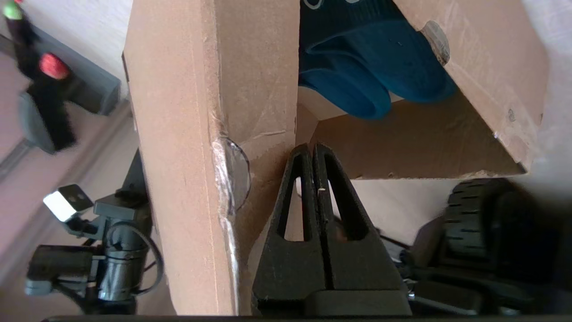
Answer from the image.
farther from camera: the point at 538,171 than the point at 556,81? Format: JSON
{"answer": true}
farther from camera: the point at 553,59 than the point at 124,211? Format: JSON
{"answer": false}
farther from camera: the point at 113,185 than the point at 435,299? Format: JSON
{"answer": true}
